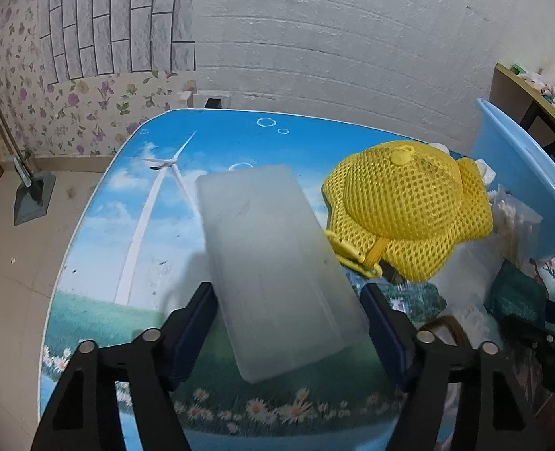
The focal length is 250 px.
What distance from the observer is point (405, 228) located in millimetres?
119

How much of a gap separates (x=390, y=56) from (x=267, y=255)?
0.68 meters

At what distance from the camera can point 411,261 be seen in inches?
4.62

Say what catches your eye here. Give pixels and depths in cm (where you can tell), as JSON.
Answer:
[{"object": "yellow mesh bag", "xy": [405, 205]}, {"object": "frosted plastic box", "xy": [273, 266], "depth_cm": 10.9}, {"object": "counter", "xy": [126, 234], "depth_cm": 14.1}]

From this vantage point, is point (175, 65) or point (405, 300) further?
point (175, 65)

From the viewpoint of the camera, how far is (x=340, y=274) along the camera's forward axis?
110mm

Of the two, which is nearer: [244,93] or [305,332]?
[305,332]

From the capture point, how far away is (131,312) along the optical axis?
0.370ft

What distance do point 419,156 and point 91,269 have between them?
0.692 feet

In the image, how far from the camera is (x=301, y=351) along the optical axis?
0.09 metres

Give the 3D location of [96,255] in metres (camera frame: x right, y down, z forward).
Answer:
(-0.120, 0.021, 0.128)

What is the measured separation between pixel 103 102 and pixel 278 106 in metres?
0.62

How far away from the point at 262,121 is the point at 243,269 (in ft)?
0.60

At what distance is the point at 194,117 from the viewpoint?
23.0cm

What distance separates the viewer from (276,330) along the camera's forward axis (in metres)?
0.10

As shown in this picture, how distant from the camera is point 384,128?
690mm

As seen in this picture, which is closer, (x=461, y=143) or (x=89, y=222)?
(x=89, y=222)

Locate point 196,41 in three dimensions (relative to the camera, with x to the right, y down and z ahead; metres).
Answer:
(-0.223, -0.487, 0.490)
